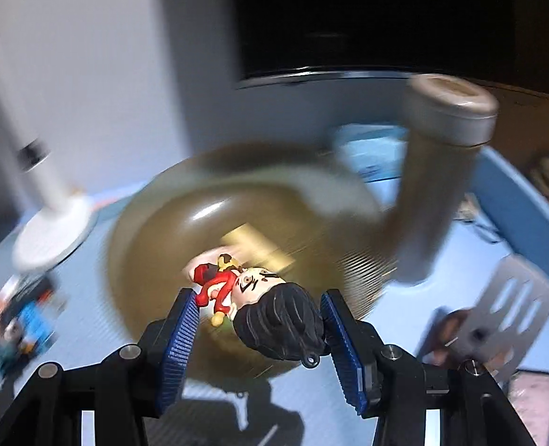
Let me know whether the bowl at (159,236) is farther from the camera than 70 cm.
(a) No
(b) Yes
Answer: a
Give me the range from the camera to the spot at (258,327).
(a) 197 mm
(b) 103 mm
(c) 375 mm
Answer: b
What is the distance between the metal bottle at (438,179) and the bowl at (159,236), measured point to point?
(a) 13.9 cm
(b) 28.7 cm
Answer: b
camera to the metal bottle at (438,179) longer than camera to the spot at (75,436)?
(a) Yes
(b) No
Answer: a
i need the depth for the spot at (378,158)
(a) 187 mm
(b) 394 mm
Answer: b
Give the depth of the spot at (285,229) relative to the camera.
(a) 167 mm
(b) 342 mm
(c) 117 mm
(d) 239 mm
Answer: b
